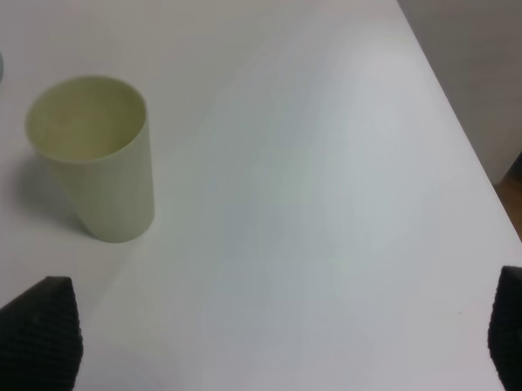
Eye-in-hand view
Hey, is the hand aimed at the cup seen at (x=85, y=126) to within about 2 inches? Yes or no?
no

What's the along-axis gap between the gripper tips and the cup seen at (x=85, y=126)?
Close to 0.25 metres.

